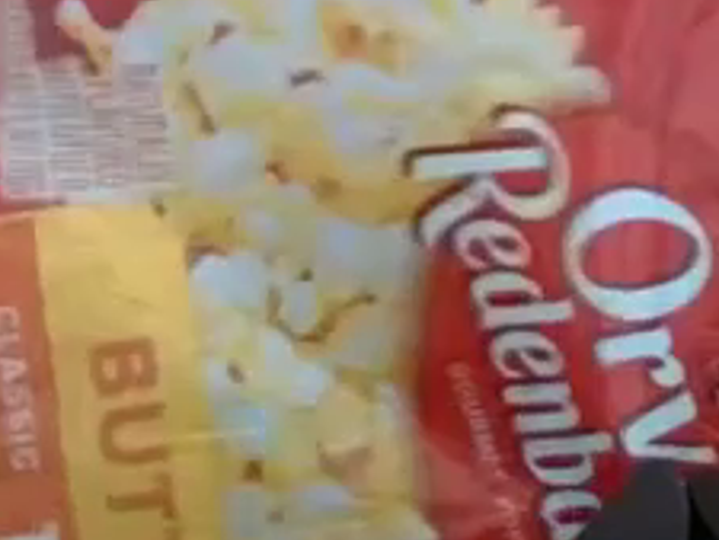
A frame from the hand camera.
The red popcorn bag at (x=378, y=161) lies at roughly 11 centimetres from the camera.
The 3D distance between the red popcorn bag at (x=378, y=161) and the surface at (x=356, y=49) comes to 1 centimetre.
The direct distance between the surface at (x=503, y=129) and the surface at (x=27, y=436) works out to 5 centimetres.
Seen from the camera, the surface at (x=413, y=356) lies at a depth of 11 centimetres.
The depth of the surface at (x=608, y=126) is 11 centimetres.
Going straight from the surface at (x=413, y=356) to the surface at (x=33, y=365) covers 4 centimetres.
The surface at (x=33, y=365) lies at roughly 10 centimetres from the camera.
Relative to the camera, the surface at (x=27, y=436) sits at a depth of 10 centimetres.
